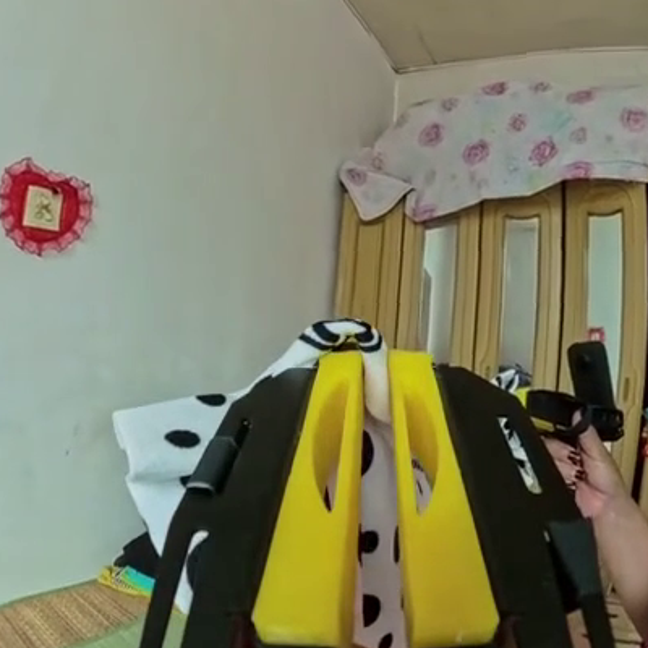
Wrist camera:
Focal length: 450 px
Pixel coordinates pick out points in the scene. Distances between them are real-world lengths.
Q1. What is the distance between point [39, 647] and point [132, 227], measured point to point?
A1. approximately 125.4 cm

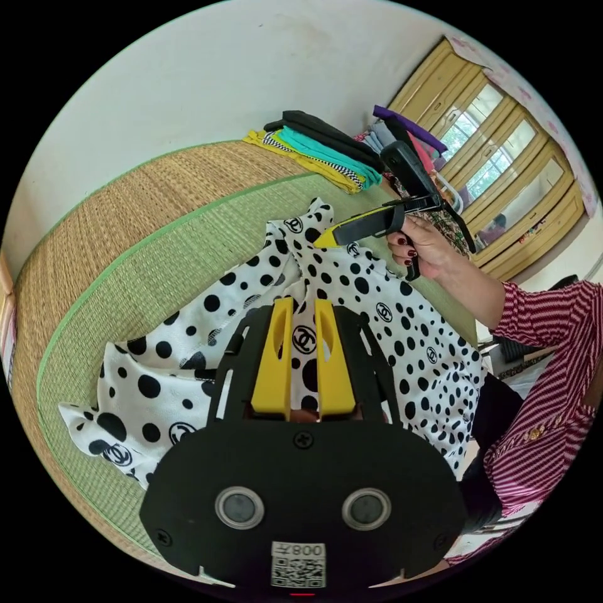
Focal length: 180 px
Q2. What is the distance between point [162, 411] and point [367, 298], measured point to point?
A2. approximately 32.0 cm

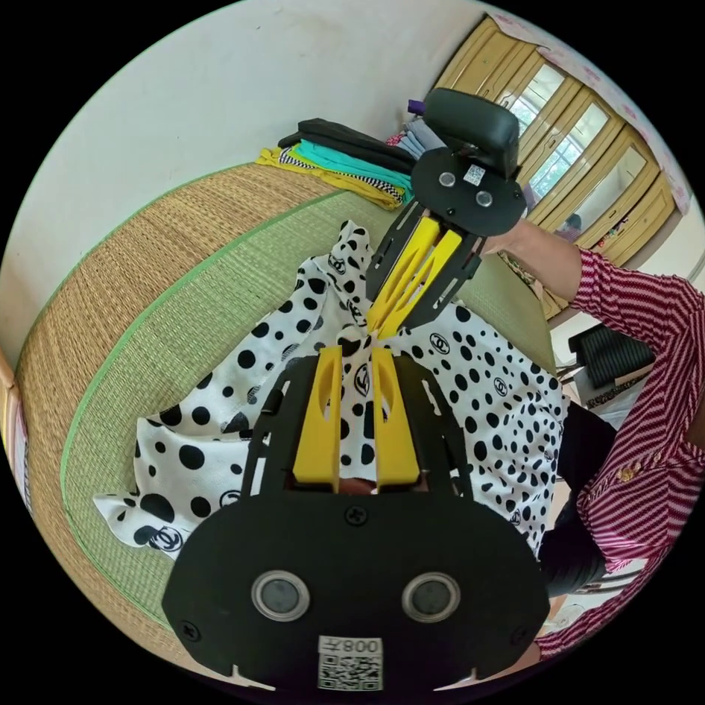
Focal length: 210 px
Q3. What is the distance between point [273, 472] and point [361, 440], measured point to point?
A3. approximately 15.5 cm

